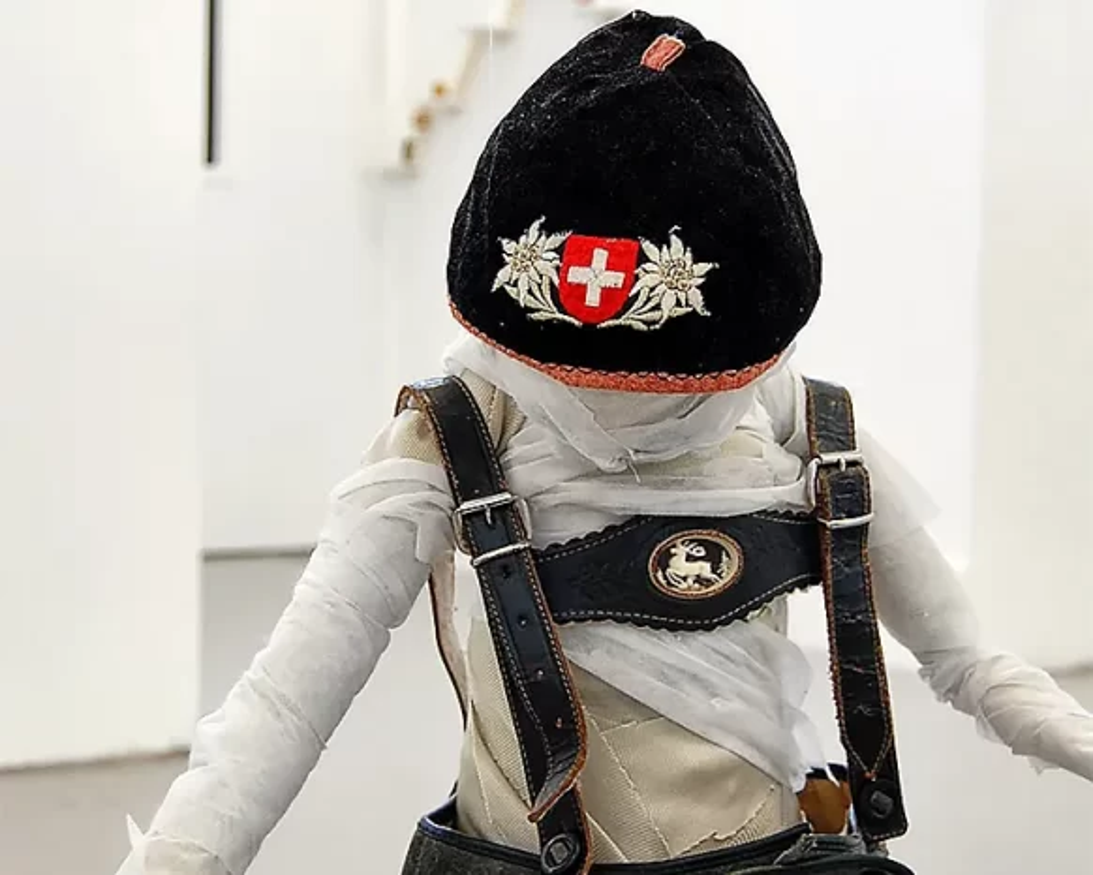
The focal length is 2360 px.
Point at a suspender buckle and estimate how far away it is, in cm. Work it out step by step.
Pixel: (842, 466)
Edges: (827, 453), (844, 528)
Size in pixels = √((844 − 827)² + (528 − 453)²) = 77 px
True size ≈ 4.0 cm
Depth = focal length × true size ÷ size in pixels = 2360 × 4.0 ÷ 77 = 122.6 cm
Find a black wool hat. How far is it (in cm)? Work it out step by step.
Pixel: (637, 222)
Edges: (626, 387), (652, 15)
Size in pixels = √((652 − 626)² + (387 − 15)²) = 373 px
True size ≈ 17.5 cm
Depth = focal length × true size ÷ size in pixels = 2360 × 17.5 ÷ 373 = 110.7 cm
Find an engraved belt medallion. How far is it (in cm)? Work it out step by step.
Pixel: (695, 564)
Edges: (650, 571), (742, 556)
Size in pixels = √((742 − 650)² + (571 − 556)²) = 93 px
True size ≈ 4.6 cm
Depth = focal length × true size ÷ size in pixels = 2360 × 4.6 ÷ 93 = 116.7 cm
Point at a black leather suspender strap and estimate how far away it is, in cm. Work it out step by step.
Pixel: (853, 614)
Edges: (827, 385), (883, 840)
Size in pixels = √((883 − 827)² + (840 − 385)²) = 458 px
True size ≈ 23.3 cm
Depth = focal length × true size ÷ size in pixels = 2360 × 23.3 ÷ 458 = 120.1 cm
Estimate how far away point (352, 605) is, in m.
1.161
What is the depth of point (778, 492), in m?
1.203
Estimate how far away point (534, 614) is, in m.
1.142
